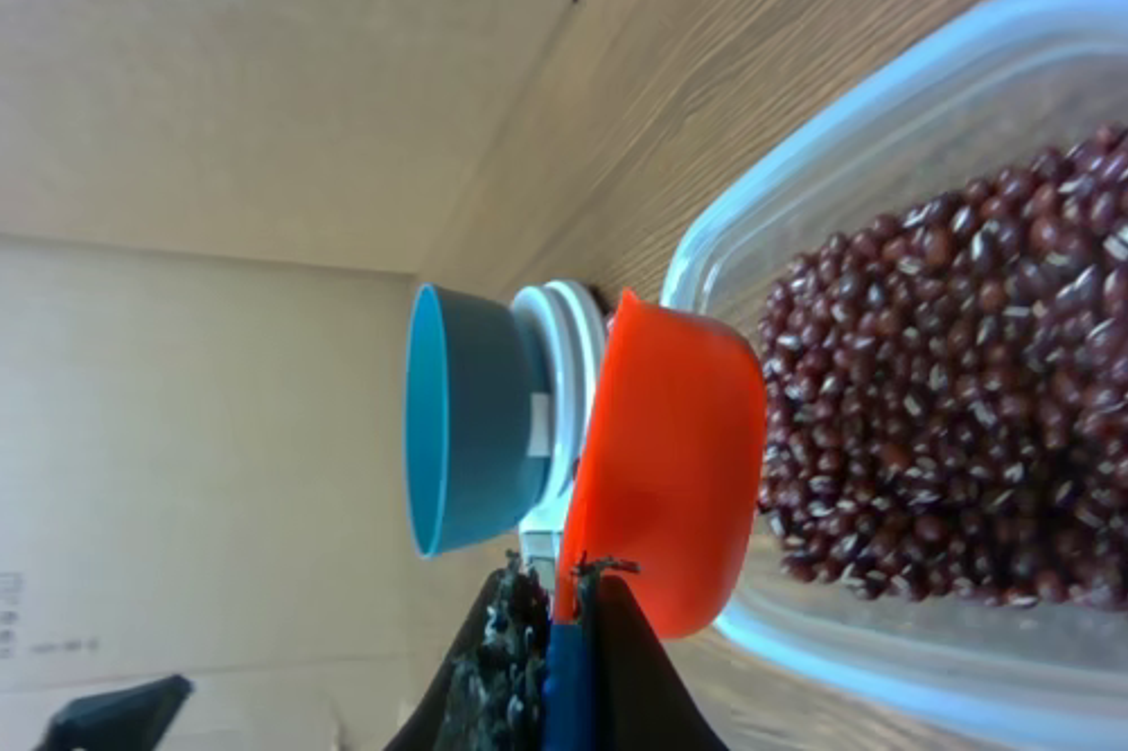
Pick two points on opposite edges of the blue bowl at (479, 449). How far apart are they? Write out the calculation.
Physical size: about 14.0 cm
Edge pixels: (477, 298), (477, 542)
Apparent size = 542 - 298 = 244 px
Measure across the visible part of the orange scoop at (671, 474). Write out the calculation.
Physical size: about 3.1 cm
Edge pixels: (582, 454), (753, 494)
Apparent size = sqrt((753 - 582)^2 + (494 - 454)^2) = 176 px
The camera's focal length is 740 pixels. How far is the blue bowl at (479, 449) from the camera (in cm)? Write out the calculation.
Distance from the camera = focal length * physical size / apparent size = 740 * 14.0 / 244 = 42.5 cm
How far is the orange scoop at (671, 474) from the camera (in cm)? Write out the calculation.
Distance from the camera = focal length * physical size / apparent size = 740 * 3.1 / 176 = 13.0 cm
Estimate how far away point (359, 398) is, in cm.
122.4
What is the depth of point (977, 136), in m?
0.145
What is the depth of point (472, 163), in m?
0.804
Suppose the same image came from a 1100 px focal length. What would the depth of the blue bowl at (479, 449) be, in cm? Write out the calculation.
Distance from the camera = focal length * physical size / apparent size = 1100 * 14.0 / 244 = 63.1 cm
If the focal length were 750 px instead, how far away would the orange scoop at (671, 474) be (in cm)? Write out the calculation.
Distance from the camera = focal length * physical size / apparent size = 750 * 3.1 / 176 = 13.2 cm
